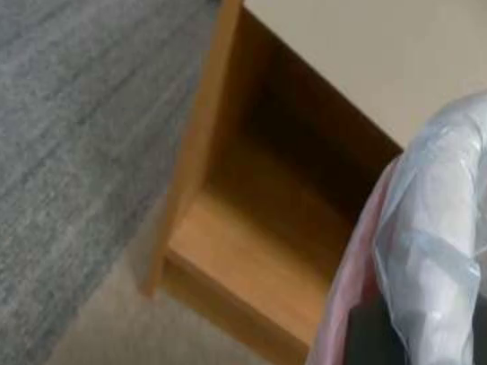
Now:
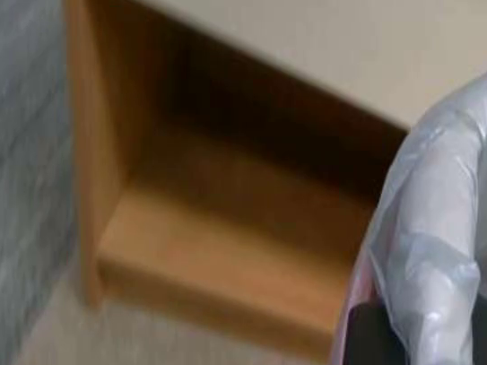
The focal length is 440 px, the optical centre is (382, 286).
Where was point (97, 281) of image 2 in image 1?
[160, 270]
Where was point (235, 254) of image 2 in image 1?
[290, 282]
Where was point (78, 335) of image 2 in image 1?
[130, 316]
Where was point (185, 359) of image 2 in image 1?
out of view
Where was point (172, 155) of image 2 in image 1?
[244, 168]
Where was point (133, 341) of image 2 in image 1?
[180, 337]
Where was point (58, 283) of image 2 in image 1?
[119, 260]
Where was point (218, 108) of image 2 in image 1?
[289, 134]
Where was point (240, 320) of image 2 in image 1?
[284, 348]
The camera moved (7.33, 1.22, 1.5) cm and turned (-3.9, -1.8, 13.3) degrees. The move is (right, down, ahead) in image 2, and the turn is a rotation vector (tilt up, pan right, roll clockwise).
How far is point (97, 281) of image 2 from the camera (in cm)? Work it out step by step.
Same point in image 1: (160, 270)
Lens distortion: small
Without the rotation = (160, 270) rotated by (3.9, 1.8, -13.3) degrees = (176, 290)
Disparity in x = 176 − 97 = 79 px
Pixels from centre = 176 − 382 = -206 px
Depth = (focal length × move right − pixels from centre × move ahead) ÷ disparity = (440 × 7.33 − (-206) × 1.5) ÷ 79 = (3225.2 − (-309)) ÷ 79 = 3534.2 ÷ 79 = 44.7 cm
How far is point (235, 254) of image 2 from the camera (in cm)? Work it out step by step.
Same point in image 1: (290, 282)
Lens distortion: small, but non-square pixels can throw off triangulation
Estimated depth ≈ 49.1 cm
